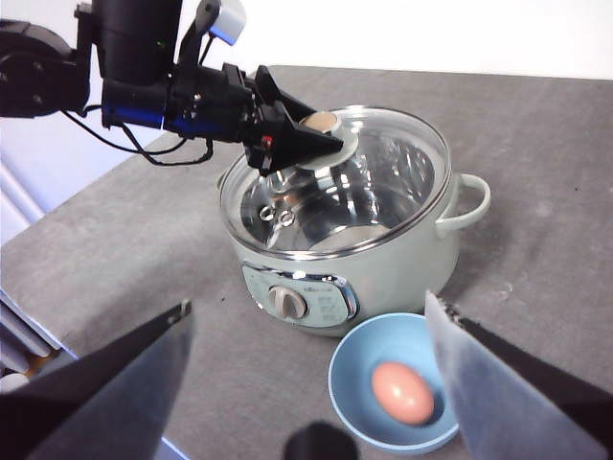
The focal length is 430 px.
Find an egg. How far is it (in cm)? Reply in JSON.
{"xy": [402, 393], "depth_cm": 35.6}
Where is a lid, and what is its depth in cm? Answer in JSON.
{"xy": [383, 183], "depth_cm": 51.7}
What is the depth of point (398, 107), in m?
0.78
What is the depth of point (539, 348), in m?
0.40
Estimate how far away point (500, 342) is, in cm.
10.4
